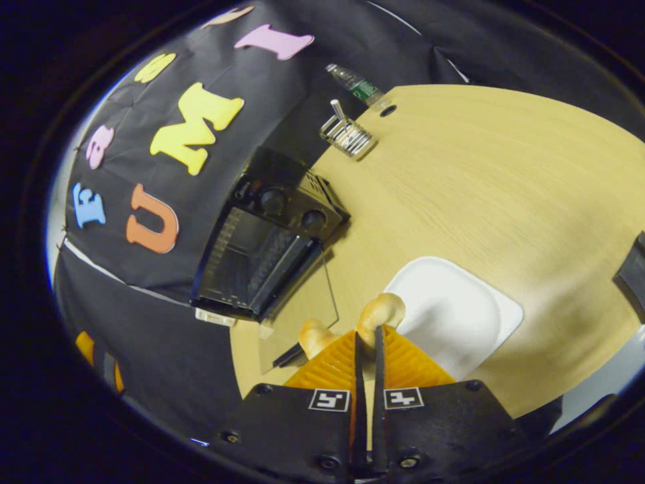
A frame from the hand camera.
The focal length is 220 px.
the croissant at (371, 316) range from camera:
0.130 metres
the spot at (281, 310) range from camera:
0.420 metres
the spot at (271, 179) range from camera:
0.271 metres
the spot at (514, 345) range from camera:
0.101 metres
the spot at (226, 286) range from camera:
0.440 metres
